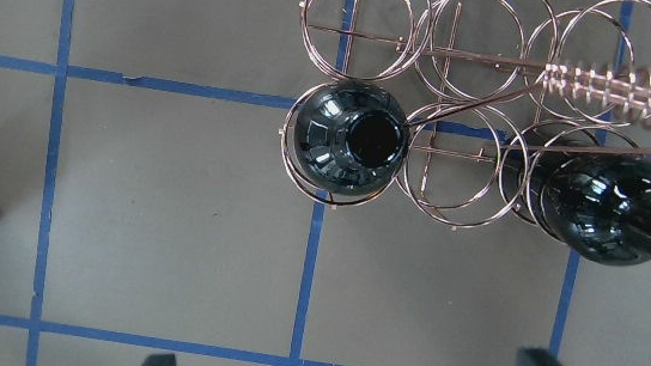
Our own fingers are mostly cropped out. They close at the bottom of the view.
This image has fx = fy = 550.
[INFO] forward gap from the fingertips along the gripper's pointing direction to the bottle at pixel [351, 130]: 0.086 metres
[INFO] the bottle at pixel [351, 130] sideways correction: right by 0.009 metres
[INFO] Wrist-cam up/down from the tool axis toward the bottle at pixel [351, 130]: up
